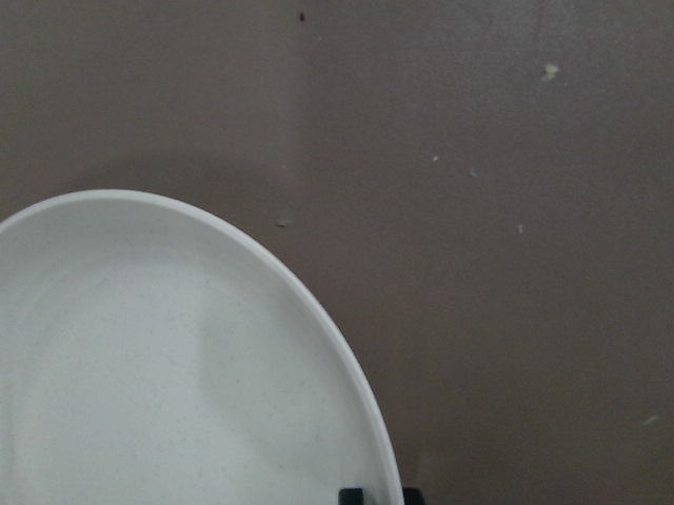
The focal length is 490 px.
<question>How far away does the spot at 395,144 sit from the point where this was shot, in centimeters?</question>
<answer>17.2 centimeters.</answer>
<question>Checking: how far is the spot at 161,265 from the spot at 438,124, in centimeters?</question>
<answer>11.3 centimeters.</answer>
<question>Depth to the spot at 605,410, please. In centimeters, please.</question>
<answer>16.1 centimeters.</answer>
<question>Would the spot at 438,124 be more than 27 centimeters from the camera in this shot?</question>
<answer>No.</answer>
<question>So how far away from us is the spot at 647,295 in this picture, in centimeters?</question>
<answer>15.8 centimeters.</answer>
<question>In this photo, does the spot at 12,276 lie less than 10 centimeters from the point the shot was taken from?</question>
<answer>No.</answer>
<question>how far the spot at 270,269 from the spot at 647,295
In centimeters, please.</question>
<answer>12.7 centimeters.</answer>
